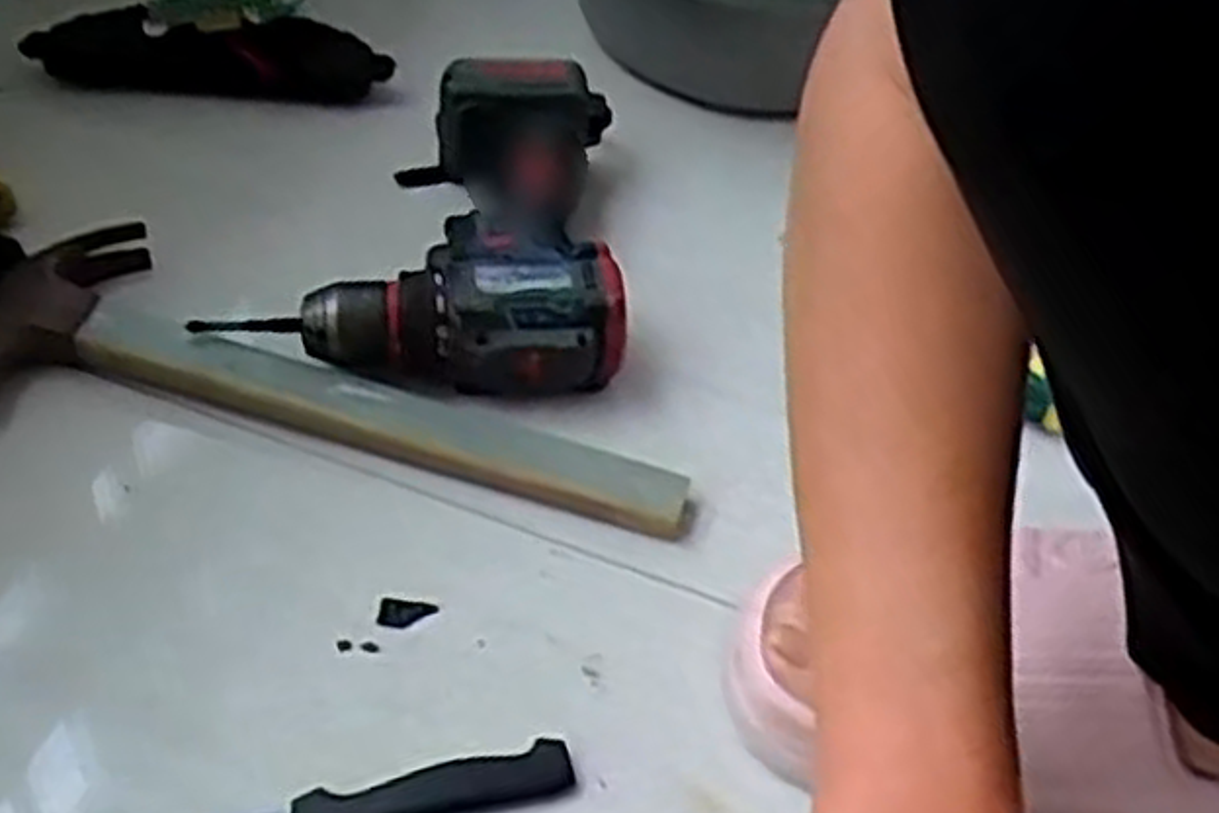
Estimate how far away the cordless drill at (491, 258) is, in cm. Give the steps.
Edges: (184, 324), (627, 324)
Physical size ≈ 21.7 cm
Apparent size = 627 − 184 = 443 px
Focal length ≈ 1340 px
Depth = focal length × physical size ÷ apparent size = 1340 × 21.7 ÷ 443 = 65.6 cm
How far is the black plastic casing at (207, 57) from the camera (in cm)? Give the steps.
Edges: (21, 40), (396, 64)
Physical size ≈ 21.2 cm
Apparent size = √((396 − 21)² + (64 − 40)²) = 376 px
Depth = focal length × physical size ÷ apparent size = 1340 × 21.2 ÷ 376 = 75.6 cm
